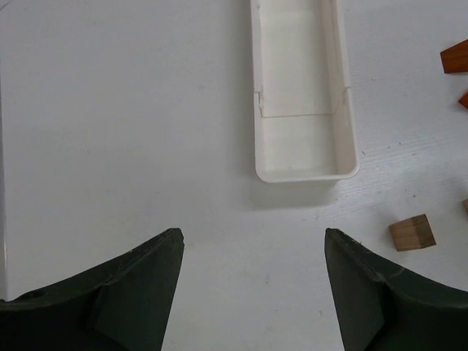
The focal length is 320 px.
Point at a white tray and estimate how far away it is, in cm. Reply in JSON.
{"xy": [304, 128], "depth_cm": 37.0}
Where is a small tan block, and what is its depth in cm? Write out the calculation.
Pixel: (412, 234)
Edge pixels: (407, 220), (417, 249)
Span in pixels = √((417 - 407)² + (249 - 220)²) = 31 px
Real span ≈ 2.8 cm
Distance from the camera = focal length × real span / span in pixels = 320 × 2.8 / 31 = 28.9 cm
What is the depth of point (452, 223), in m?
0.345
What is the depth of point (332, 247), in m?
0.131
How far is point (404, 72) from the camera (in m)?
0.383
